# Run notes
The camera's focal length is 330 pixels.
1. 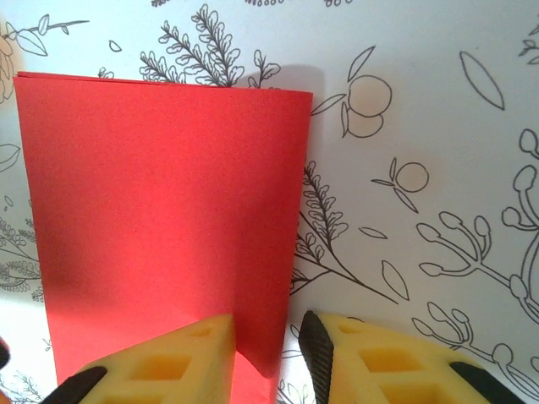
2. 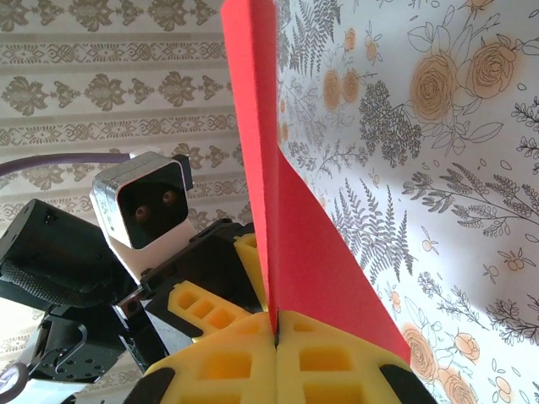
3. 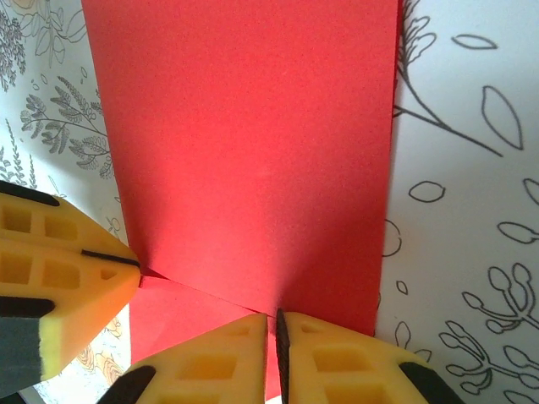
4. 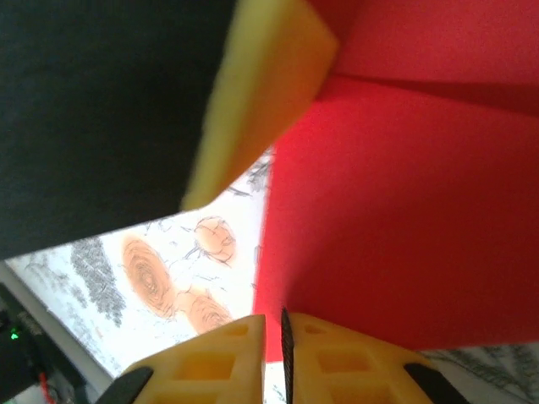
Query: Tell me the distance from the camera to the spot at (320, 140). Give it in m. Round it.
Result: 0.07
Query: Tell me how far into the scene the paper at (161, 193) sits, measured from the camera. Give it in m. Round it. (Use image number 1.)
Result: 0.09
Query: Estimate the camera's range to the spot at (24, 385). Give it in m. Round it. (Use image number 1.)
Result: 0.15
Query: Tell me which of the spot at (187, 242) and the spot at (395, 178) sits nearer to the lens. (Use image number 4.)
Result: spot at (395, 178)
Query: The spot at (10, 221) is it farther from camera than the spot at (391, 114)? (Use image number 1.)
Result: yes
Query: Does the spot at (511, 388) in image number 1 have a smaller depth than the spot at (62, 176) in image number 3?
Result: yes
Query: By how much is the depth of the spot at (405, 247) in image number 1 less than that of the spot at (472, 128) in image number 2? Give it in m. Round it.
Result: 0.10
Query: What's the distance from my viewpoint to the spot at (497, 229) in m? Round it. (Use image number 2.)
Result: 0.17
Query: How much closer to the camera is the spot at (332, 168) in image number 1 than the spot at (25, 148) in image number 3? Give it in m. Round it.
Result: 0.09
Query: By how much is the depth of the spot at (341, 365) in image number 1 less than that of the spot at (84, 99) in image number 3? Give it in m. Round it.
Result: 0.06
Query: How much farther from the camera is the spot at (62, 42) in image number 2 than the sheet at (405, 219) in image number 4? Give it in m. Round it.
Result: 0.54
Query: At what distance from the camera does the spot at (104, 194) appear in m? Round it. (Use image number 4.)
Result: 0.04
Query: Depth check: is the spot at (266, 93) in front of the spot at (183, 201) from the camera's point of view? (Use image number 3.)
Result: yes
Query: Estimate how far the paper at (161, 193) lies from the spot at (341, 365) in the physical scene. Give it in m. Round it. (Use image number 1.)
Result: 0.06
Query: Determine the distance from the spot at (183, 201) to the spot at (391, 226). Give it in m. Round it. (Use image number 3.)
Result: 0.06
